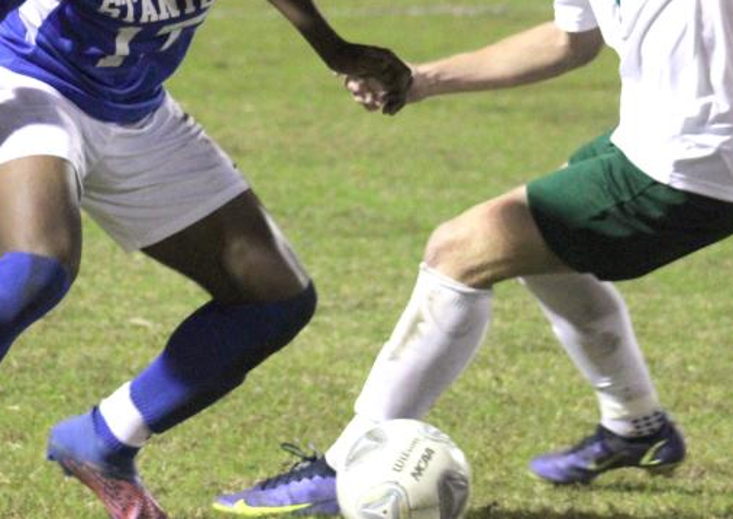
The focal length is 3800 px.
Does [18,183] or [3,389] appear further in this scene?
[3,389]

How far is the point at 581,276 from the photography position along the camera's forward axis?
9243mm

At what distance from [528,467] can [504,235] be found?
1.31 m

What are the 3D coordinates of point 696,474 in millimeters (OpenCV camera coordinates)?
(838, 547, 9681)

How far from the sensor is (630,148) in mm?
8405

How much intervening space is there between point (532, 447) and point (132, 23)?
2287 mm

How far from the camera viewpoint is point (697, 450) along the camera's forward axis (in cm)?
1008

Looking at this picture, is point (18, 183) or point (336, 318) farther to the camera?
point (336, 318)

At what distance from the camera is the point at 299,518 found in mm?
8813

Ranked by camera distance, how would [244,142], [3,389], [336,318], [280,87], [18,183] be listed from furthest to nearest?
[280,87] → [244,142] → [336,318] → [3,389] → [18,183]

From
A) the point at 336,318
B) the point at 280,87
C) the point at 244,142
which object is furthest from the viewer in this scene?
the point at 280,87

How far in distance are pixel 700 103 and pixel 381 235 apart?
6899 mm

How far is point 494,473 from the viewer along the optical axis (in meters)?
9.56

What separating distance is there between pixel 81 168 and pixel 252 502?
1002 mm

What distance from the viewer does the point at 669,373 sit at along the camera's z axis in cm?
1147

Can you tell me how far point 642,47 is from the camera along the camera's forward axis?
8.30m

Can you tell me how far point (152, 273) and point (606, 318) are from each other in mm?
4668

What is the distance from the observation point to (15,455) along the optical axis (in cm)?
951

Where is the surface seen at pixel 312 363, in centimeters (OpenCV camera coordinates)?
(-16, 31, 1149)

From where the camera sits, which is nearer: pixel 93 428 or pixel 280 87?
pixel 93 428

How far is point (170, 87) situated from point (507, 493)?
13.4 metres

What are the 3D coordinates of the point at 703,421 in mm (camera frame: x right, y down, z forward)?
(935, 448, 10564)

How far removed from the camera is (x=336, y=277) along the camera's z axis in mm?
13665
